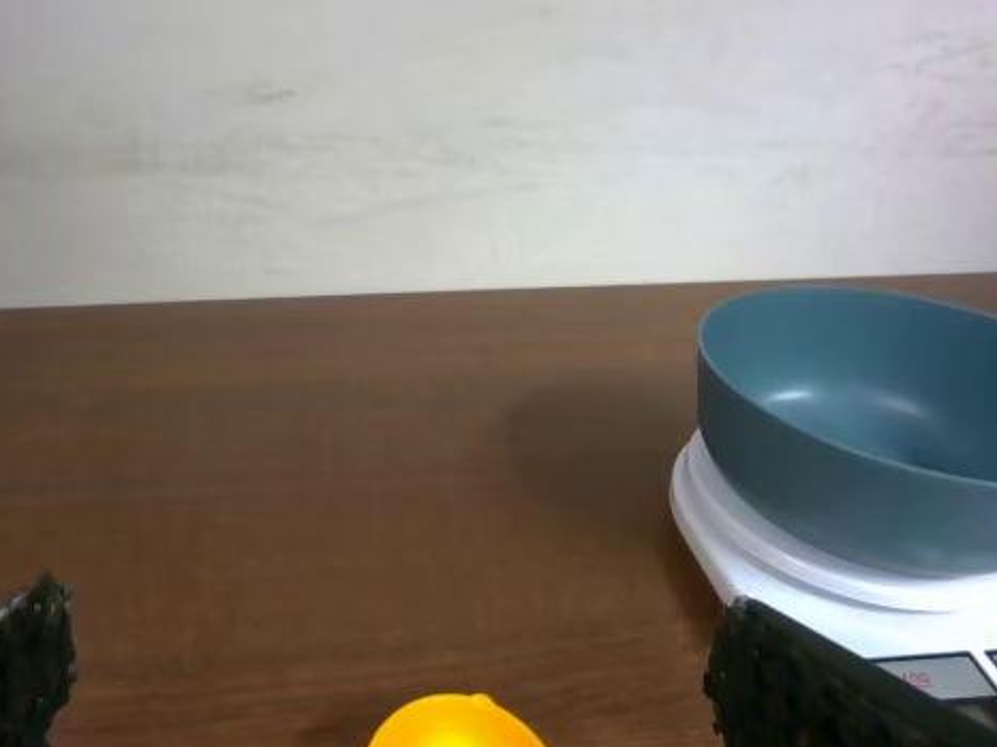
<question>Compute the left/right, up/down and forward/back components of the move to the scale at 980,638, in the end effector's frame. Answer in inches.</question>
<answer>9.0 right / 5.3 down / 5.1 forward</answer>
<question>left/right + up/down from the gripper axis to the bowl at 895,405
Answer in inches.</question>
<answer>10.1 right / 3.7 down</answer>
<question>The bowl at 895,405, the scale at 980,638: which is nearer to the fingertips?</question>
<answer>scale</answer>
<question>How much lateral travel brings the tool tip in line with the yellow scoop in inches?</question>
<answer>0.7 right</answer>
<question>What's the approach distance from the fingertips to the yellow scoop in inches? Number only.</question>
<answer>3.4</answer>
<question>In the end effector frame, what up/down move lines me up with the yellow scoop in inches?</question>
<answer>5.3 down</answer>
